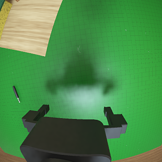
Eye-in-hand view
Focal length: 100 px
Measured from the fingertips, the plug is 16 centimetres away.
